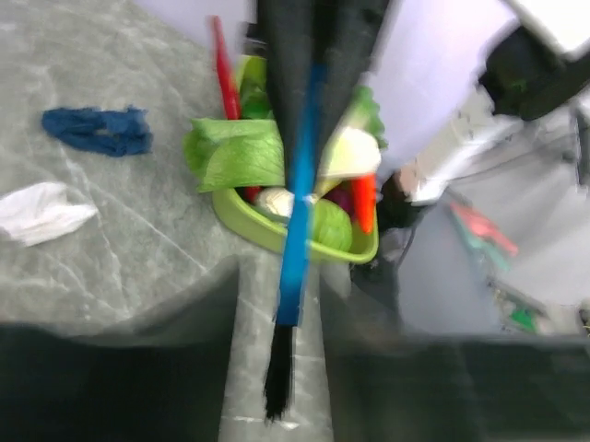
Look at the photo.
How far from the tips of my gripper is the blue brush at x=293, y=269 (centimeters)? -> 1.7 centimeters
